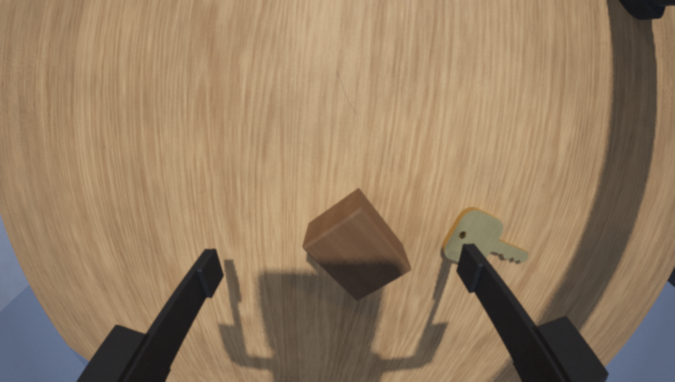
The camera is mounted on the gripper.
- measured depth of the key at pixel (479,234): 0.11 m.
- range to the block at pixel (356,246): 0.09 m.
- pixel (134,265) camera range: 0.12 m.
